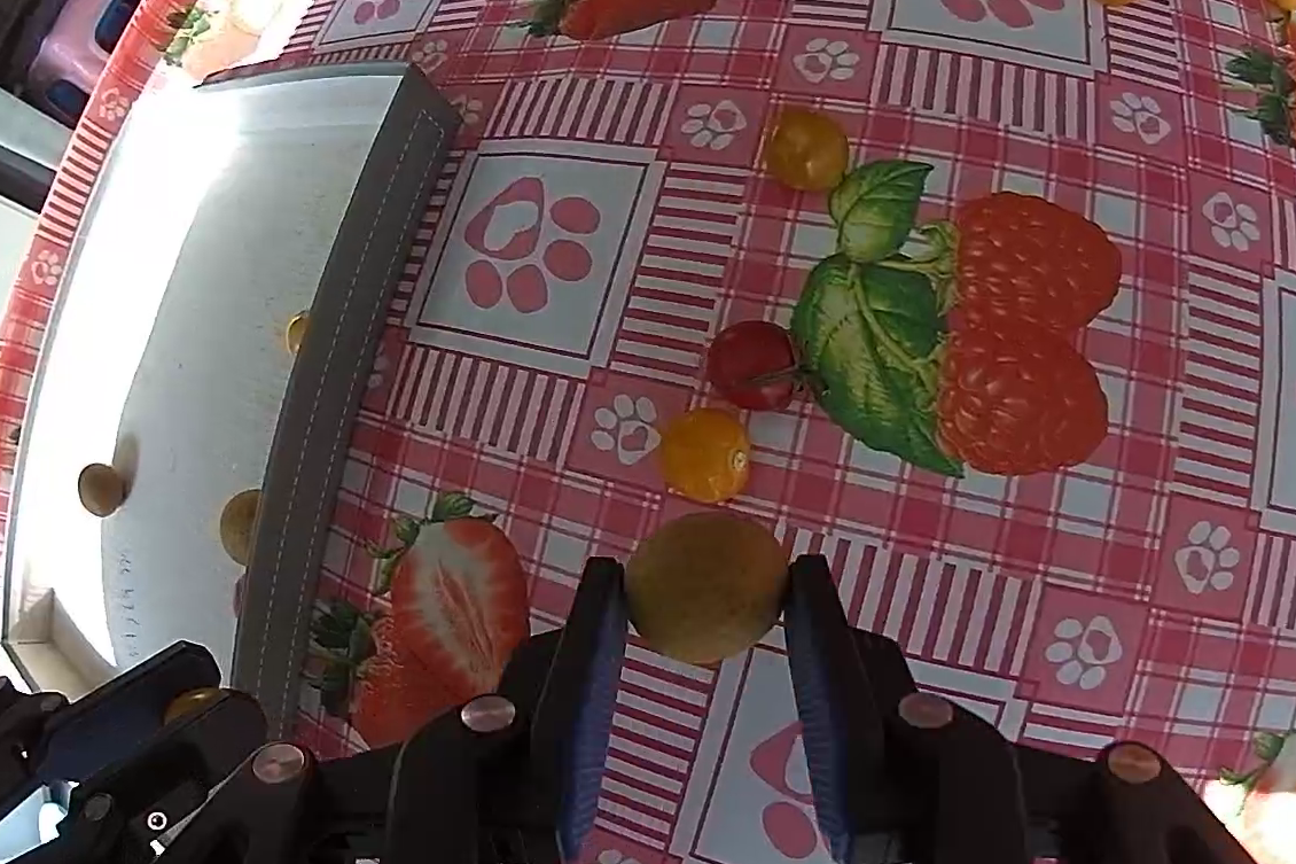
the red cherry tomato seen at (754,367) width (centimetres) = 2.2
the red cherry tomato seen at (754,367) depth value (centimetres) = 16.3
